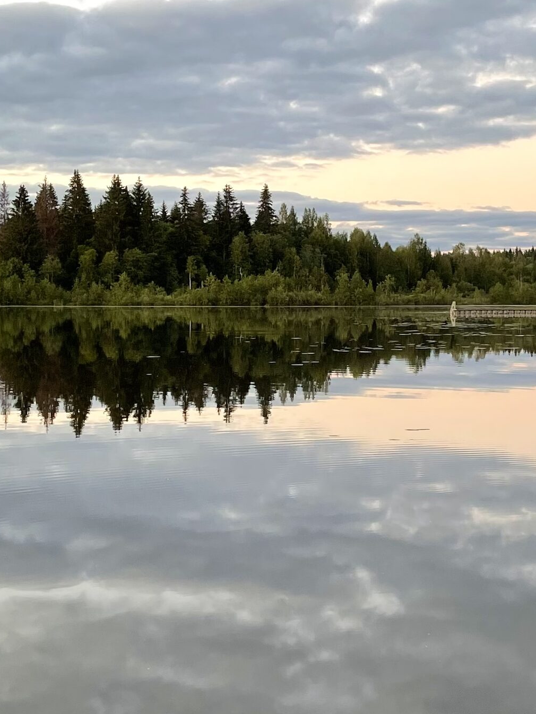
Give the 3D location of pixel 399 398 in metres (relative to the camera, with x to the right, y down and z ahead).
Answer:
(2.98, 0.93, 21.28)

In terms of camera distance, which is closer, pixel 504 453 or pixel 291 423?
pixel 504 453

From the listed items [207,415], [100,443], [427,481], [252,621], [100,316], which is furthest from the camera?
[100,316]

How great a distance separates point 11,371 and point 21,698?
846 inches

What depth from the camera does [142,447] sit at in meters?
14.6

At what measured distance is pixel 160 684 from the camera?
20.2 feet

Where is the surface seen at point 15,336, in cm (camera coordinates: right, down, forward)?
(-1218, -101, 4478)

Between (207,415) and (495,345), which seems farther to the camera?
(495,345)

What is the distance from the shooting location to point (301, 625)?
7.24 metres

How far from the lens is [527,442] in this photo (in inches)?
610

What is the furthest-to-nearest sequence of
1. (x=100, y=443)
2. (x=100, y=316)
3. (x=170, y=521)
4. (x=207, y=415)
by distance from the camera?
(x=100, y=316) → (x=207, y=415) → (x=100, y=443) → (x=170, y=521)

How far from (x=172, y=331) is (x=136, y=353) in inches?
666

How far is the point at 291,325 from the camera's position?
60.3 m

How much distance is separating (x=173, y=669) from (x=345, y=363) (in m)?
24.1

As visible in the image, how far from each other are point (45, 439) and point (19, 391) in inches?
270

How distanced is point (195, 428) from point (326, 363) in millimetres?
13885

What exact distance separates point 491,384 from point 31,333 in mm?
29133

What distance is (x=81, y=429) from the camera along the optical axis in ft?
54.0

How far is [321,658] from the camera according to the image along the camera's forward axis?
6610 millimetres

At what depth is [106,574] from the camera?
27.7ft

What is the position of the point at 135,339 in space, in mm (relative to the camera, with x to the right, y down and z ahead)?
(-6200, -829, 43341)

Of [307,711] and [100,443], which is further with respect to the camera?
[100,443]

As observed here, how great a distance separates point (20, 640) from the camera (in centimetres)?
687
